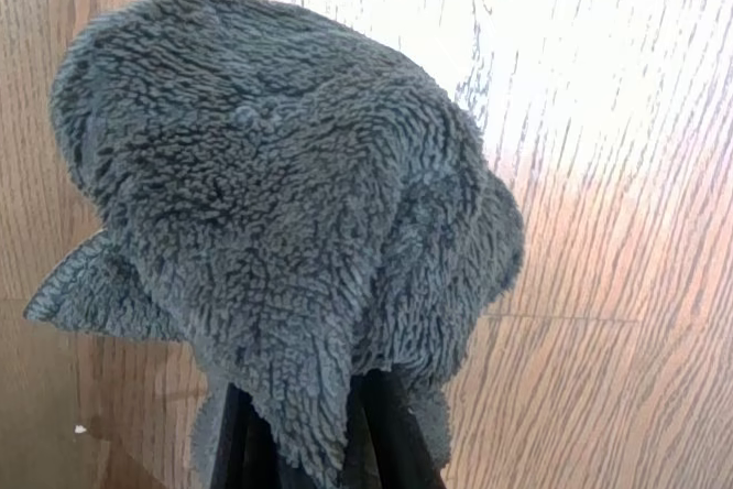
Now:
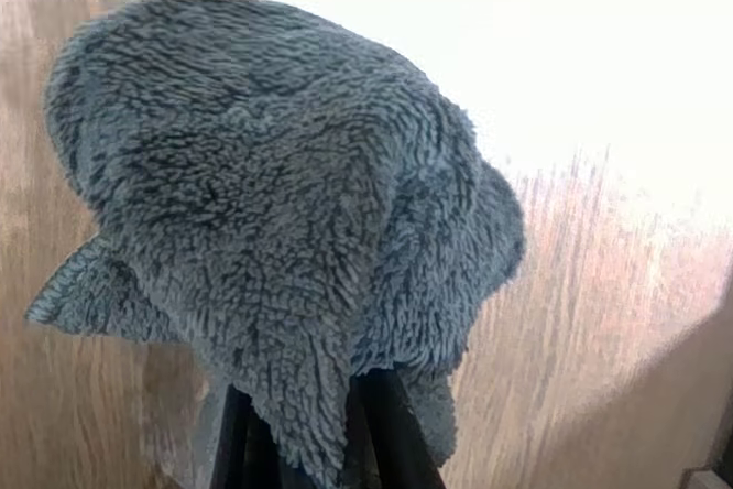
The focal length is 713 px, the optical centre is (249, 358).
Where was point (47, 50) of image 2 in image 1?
hidden
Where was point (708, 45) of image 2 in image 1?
out of view
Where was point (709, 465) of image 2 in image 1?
out of view
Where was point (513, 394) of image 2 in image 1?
out of view
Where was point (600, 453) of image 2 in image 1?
out of view
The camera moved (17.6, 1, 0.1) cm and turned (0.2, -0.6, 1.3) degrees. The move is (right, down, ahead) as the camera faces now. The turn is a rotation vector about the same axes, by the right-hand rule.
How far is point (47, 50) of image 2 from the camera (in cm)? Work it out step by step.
Same point in image 1: hidden, so can't triangulate
Estimated depth ≈ 40.8 cm
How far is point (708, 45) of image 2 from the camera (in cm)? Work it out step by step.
Same point in image 1: out of view, so can't triangulate
Estimated depth ≈ 40.0 cm
